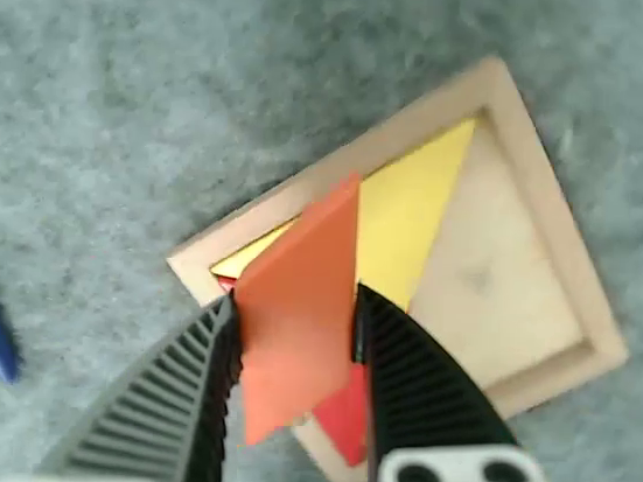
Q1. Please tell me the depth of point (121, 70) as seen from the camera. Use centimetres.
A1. Maybe 16.2 cm.

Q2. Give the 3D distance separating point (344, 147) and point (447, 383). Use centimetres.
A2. It comes to 9.2 cm.

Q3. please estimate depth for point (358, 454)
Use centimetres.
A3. 20.7 cm or so.

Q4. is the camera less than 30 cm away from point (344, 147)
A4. yep

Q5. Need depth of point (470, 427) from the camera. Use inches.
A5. It's about 3.3 in away.

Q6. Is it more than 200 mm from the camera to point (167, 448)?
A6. nope

